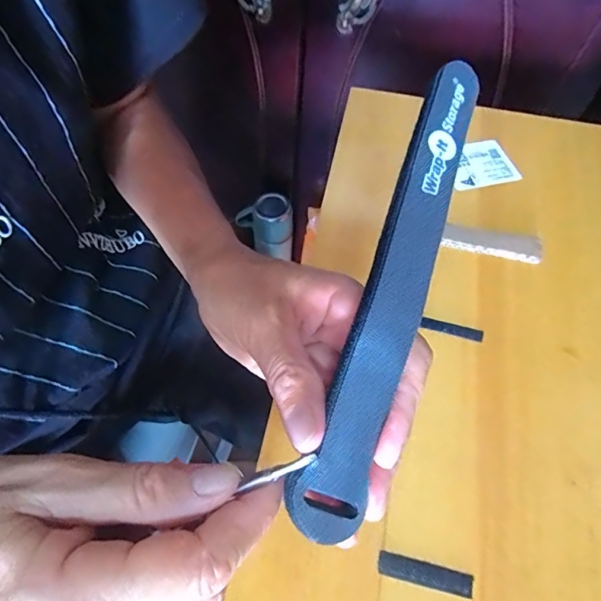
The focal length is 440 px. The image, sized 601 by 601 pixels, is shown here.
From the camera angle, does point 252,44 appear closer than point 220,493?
No

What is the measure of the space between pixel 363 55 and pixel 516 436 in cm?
45.5

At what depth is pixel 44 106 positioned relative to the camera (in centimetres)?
20.9

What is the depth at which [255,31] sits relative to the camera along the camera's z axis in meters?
0.52

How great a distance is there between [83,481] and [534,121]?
18.35 inches

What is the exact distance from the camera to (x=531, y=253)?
328 mm

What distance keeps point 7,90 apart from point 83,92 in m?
0.05

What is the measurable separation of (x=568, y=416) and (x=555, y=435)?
0.055 ft

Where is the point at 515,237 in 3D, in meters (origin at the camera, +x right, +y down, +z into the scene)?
(0.158, -0.046, 0.337)

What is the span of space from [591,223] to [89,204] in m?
0.38

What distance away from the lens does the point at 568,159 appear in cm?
40.7

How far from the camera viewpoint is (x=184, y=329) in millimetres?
371

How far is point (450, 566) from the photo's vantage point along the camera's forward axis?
228 mm

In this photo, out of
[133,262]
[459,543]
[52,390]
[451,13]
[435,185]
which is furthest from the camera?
[451,13]

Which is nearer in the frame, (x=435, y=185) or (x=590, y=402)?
(x=435, y=185)

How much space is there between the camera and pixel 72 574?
0.12 metres

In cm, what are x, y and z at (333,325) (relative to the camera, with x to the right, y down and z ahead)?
(1.4, 1.1, 19.2)

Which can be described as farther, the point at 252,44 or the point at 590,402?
the point at 252,44

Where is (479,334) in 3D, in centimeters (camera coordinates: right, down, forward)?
(11.8, 2.3, 30.1)

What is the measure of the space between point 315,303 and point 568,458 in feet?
0.61

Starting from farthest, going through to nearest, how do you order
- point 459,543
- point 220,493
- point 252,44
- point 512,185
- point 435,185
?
point 252,44
point 512,185
point 459,543
point 435,185
point 220,493

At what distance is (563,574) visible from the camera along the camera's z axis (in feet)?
0.75

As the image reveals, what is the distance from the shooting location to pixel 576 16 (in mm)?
455
